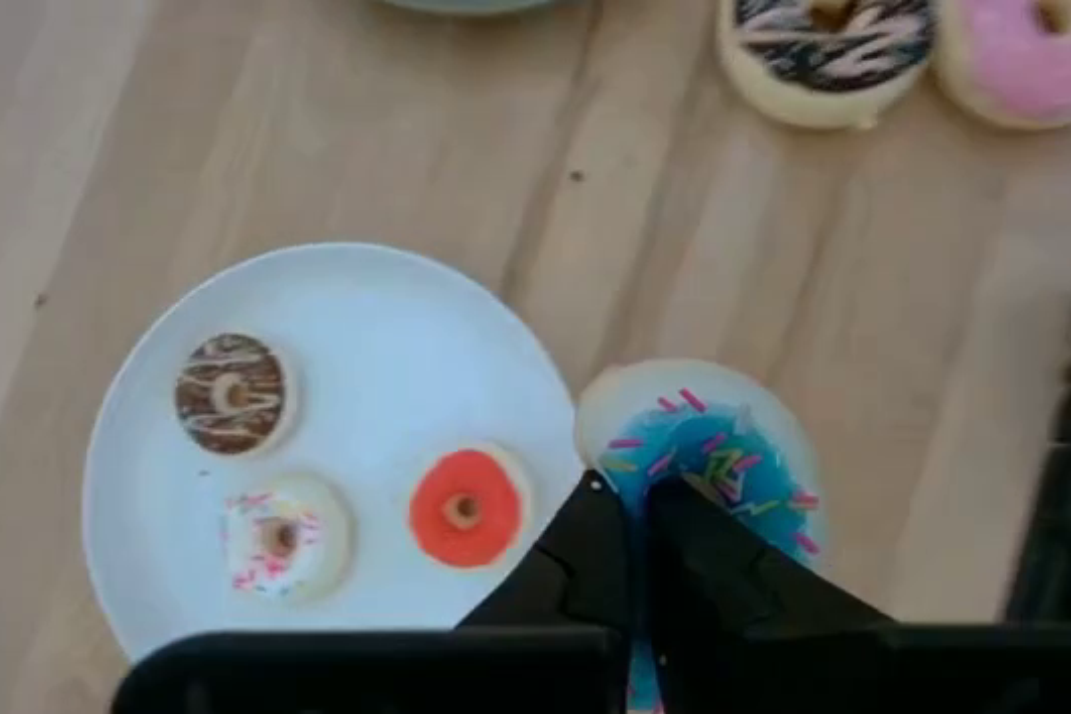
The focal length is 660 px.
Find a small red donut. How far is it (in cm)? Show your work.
Position in the image: (466, 501)
Edge pixels: (467, 448), (467, 567)
Span in pixels = 567 - 448 = 119 px
Physical span ~ 4.4 cm
Distance from the camera = focal length * physical span / span in pixels = 660 * 4.4 / 119 = 24.4 cm
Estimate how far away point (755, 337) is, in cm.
26.8
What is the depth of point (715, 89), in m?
0.28
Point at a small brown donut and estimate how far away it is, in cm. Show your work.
Position in the image: (234, 396)
Edge pixels: (220, 452), (249, 336)
Span in pixels = sqrt((249 - 220)**2 + (452 - 336)**2) = 120 px
Physical span ~ 4.6 cm
Distance from the camera = focal length * physical span / span in pixels = 660 * 4.6 / 120 = 25.3 cm
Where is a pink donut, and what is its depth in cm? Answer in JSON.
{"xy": [1031, 71], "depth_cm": 24.5}
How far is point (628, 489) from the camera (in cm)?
9.3
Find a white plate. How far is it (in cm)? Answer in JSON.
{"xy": [426, 374], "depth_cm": 26.6}
